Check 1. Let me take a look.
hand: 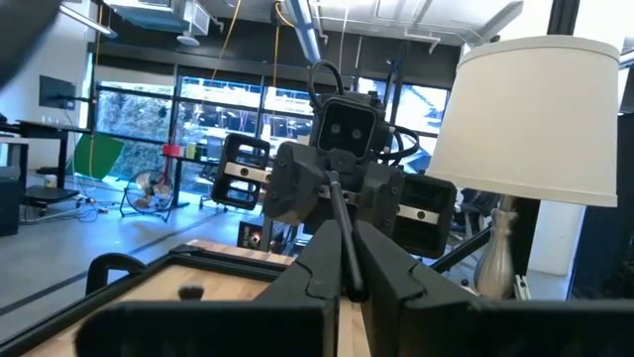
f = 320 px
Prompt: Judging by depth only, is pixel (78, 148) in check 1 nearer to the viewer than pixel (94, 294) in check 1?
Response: Nope.

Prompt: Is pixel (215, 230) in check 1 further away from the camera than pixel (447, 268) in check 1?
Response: Yep.

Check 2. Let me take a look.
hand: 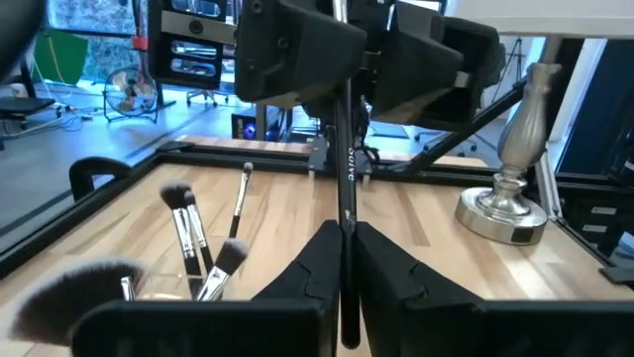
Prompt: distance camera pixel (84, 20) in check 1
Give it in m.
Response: About 4.04 metres.

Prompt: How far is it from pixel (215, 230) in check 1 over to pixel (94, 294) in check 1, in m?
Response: About 3.11 metres.

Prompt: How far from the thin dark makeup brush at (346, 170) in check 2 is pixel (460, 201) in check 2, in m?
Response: About 0.49 metres.

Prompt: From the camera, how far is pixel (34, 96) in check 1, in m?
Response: About 3.11 metres.

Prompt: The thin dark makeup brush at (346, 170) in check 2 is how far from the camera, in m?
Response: About 0.10 metres.

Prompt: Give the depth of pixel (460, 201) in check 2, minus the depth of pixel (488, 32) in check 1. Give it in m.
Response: -3.11 metres.

